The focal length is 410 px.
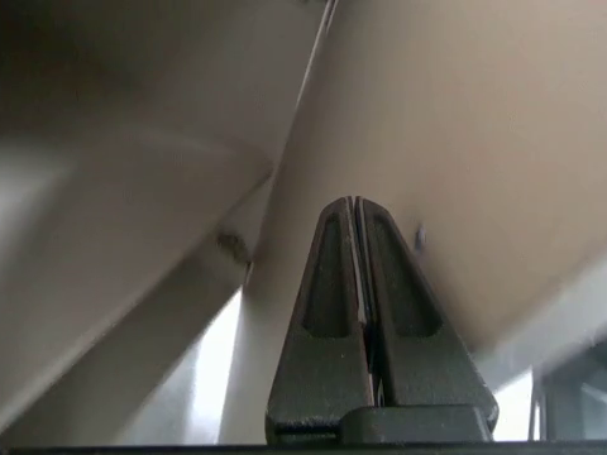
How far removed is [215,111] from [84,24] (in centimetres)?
18.7

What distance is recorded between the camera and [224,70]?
0.470 m

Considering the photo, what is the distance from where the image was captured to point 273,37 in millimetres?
427

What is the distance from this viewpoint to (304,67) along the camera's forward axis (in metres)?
0.432

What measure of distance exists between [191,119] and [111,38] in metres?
0.129

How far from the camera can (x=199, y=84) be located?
49.2 centimetres

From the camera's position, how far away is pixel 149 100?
20.36 inches

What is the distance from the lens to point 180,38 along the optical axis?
18.45 inches

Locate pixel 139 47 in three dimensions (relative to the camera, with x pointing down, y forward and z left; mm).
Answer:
(-211, 494, 191)

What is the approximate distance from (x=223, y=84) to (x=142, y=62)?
0.108 metres

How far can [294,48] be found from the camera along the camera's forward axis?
0.425 m

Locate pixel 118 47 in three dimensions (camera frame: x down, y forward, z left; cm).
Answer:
(-21.5, 50.4, 22.0)

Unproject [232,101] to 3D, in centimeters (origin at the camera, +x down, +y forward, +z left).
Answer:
(-14.7, 48.8, 8.3)

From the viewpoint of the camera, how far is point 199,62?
0.477m

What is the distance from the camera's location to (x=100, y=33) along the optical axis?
0.502m
